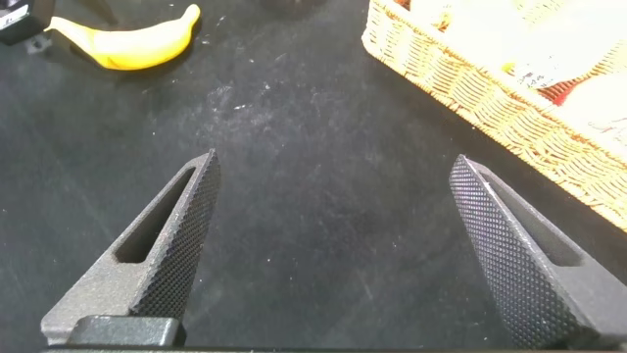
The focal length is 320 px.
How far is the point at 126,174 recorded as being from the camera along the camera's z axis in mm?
309

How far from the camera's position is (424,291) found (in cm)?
25.3

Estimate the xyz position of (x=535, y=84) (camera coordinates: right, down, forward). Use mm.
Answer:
(162, -69, 228)

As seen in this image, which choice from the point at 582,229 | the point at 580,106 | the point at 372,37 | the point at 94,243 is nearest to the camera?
the point at 580,106

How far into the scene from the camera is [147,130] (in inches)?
12.79

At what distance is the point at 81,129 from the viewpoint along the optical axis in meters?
0.331

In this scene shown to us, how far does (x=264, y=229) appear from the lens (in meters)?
0.280

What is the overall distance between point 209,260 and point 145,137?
14.6cm

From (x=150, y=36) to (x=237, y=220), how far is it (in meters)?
0.221

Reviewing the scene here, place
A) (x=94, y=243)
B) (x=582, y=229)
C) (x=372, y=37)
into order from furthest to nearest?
(x=372, y=37)
(x=94, y=243)
(x=582, y=229)

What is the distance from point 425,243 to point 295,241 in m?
0.110

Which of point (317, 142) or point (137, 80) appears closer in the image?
point (317, 142)

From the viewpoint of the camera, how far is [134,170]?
31.0cm

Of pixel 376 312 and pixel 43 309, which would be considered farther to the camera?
pixel 43 309

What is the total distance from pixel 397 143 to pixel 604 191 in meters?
0.165

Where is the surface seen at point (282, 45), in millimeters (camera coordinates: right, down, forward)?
(-31, -148, 350)

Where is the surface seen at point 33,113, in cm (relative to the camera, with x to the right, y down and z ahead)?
(-30.2, -7.2, 34.3)

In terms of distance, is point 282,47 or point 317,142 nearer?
point 317,142

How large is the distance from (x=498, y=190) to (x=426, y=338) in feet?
0.596

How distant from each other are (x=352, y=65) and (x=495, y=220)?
27.2cm

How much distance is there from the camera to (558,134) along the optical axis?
241 millimetres

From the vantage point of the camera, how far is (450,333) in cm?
24.0

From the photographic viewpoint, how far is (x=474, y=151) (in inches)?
11.49
